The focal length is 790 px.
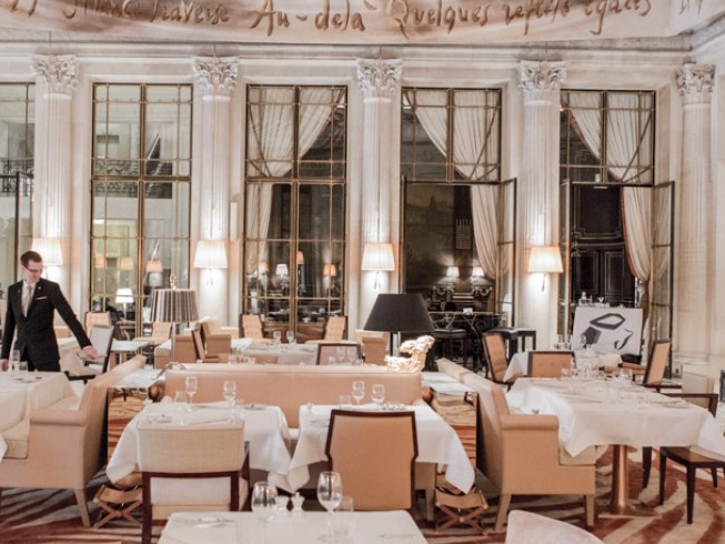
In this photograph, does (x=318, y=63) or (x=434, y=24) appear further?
(x=318, y=63)

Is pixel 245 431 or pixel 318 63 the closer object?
pixel 245 431

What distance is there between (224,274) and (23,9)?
519cm

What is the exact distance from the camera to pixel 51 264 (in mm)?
12776

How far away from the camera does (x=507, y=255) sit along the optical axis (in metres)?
14.0

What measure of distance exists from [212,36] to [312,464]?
28.7 feet

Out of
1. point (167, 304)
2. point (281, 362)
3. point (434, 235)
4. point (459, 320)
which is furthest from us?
point (434, 235)

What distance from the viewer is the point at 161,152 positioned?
46.3 ft

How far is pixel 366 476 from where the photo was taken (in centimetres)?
467

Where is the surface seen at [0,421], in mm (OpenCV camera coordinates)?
(-2510, 1038, 5271)

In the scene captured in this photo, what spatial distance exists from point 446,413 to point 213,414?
2.10 m

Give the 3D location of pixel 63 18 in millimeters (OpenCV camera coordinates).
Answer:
(-4119, -3506, 10578)

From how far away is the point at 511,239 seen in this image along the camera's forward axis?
13850mm

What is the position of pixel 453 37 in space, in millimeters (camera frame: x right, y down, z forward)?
(1248, -3268, 11200)

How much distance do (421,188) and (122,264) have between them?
7499 millimetres

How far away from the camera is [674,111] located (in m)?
14.0

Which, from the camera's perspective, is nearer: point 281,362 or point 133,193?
point 281,362

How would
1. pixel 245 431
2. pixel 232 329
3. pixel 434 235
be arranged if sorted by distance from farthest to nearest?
1. pixel 434 235
2. pixel 232 329
3. pixel 245 431

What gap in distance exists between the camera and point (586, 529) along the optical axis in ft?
17.4

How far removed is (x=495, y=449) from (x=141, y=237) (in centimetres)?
967

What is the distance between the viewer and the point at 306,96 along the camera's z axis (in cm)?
1405

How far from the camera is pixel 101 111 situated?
46.2ft

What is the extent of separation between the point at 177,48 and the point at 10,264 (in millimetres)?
7359
